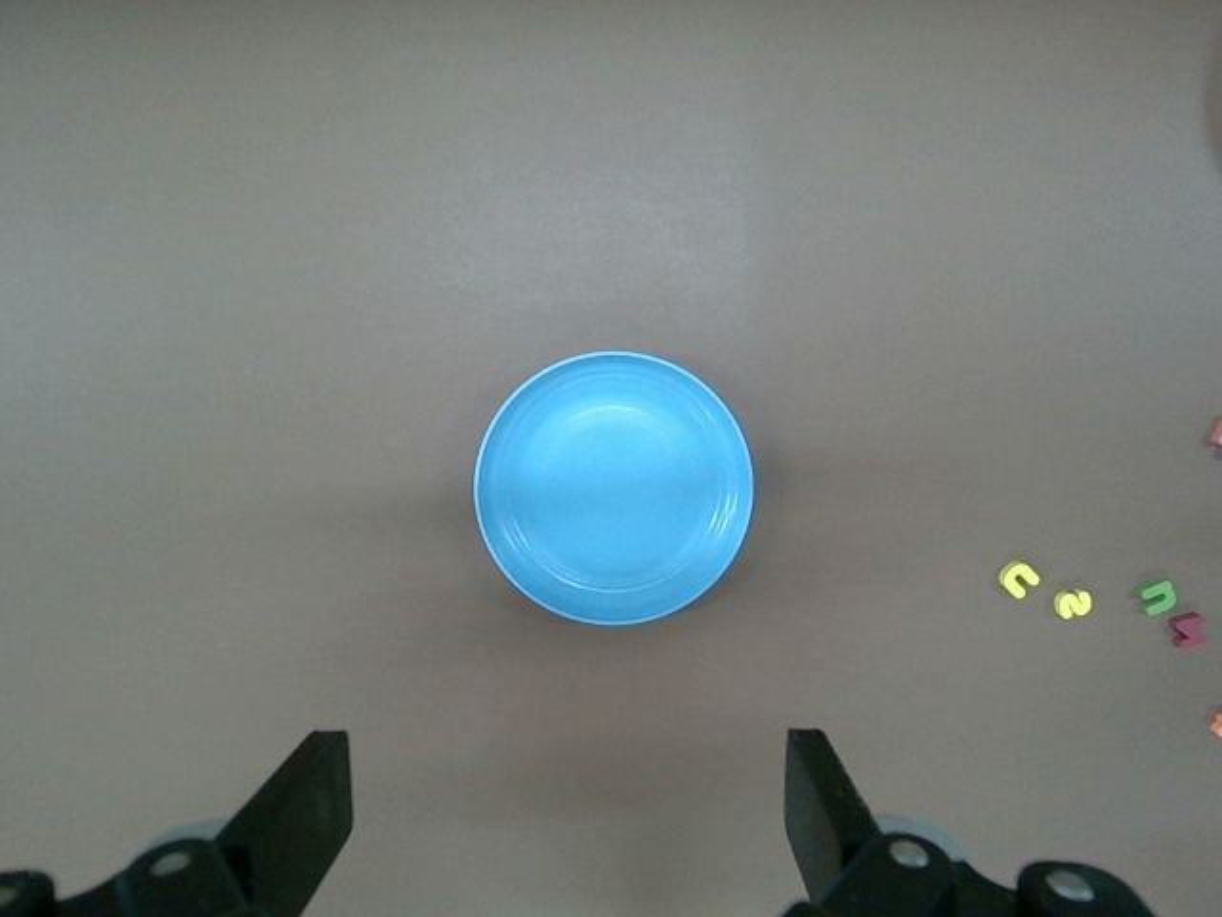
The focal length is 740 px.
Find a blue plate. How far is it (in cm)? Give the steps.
Position in the image: (613, 469)
Edges: (474, 488), (751, 488)
Apparent span = 751 − 474 = 277 px
True span ≈ 19.6 cm
Depth = focal length × true span / apparent span = 740 × 19.6 / 277 = 52.4 cm
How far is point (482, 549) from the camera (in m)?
0.554
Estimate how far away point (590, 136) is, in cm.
50.8
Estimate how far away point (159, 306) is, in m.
0.520
